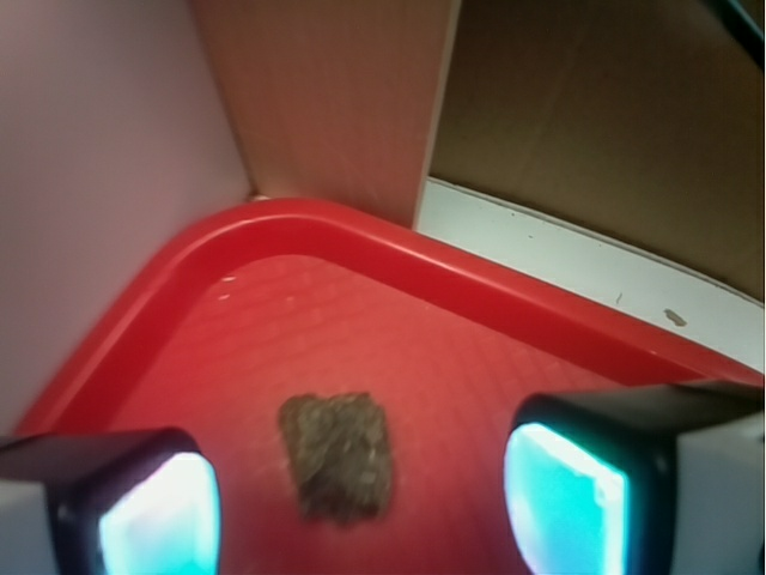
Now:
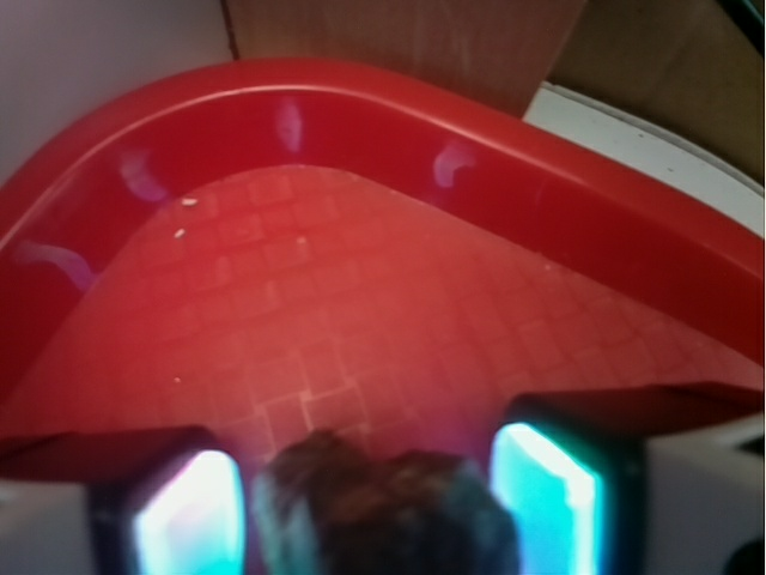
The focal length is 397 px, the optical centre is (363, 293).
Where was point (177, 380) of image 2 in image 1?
[226, 375]
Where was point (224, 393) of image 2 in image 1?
[250, 381]
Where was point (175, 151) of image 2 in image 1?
[221, 252]
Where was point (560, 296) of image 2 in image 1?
[437, 324]
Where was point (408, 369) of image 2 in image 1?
[346, 367]
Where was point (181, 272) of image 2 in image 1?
[226, 318]
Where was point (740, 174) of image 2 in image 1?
[590, 232]
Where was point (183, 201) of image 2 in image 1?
[225, 279]
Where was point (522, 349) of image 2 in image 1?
[411, 354]
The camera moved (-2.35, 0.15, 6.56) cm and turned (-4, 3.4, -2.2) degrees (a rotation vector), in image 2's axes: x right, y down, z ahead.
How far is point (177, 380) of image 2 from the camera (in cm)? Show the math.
In image 1: (226, 375)
Lens distortion: small
With the camera's turn undone = (226, 375) rotated by (4, -3.4, 2.2) degrees = (198, 342)
Disparity in y = 342 - 380 = -38 px
Pixels from centre = 342 - 293 = 49 px
Depth = (focal length · move down - pixels from centre · move ahead) / disparity = (397 · 0.15 - 49 · 6.56) / (-38) = (59.55 - 321.44) / (-38) = -261.89 / (-38) = 6.9 cm
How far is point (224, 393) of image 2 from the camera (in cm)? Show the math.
In image 1: (250, 381)
Lens distortion: small
With the camera's turn undone = (250, 381) rotated by (4, -3.4, 2.2) degrees = (223, 349)
Disparity in y = 349 - 393 = -44 px
Pixels from centre = 349 - 293 = 56 px
Depth = (focal length · move down - pixels from centre · move ahead) / disparity = (397 · 0.15 - 56 · 6.56) / (-44) = (59.55 - 367.36) / (-44) = -307.81 / (-44) = 7.0 cm
